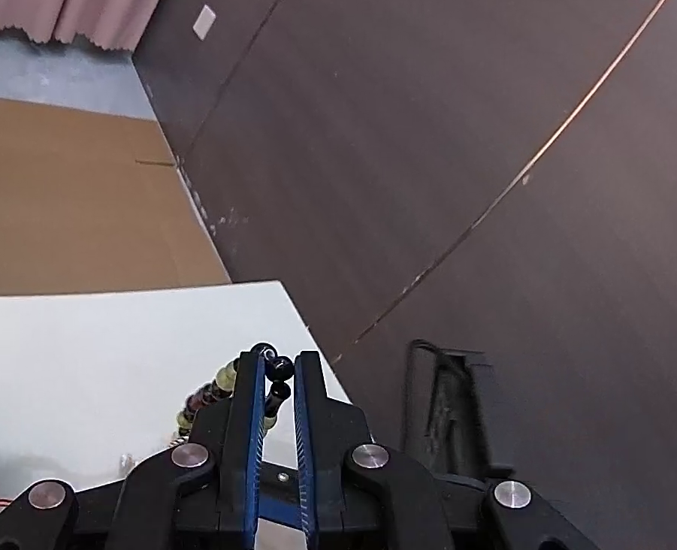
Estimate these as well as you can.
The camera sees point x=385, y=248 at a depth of 82.3 cm.
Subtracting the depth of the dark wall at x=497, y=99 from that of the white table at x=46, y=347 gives -39.7 cm.
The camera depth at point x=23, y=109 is 101.8 cm.
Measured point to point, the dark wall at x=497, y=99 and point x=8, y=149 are 109.5 cm apart.
